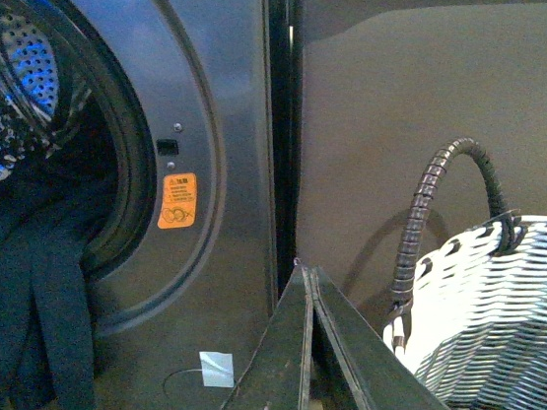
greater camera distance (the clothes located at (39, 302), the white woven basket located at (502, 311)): clothes
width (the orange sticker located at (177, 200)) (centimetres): 3.4
